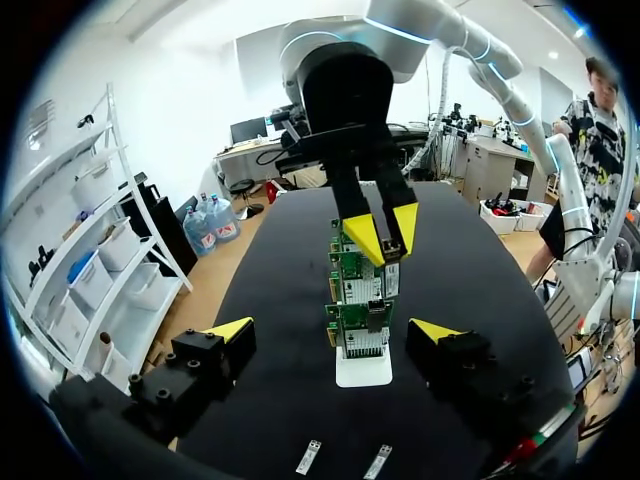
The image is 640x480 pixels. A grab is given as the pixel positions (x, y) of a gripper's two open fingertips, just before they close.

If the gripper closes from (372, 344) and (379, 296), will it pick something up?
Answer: Yes

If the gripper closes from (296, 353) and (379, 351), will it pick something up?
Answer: No

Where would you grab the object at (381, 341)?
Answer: [[317, 326], [402, 313]]

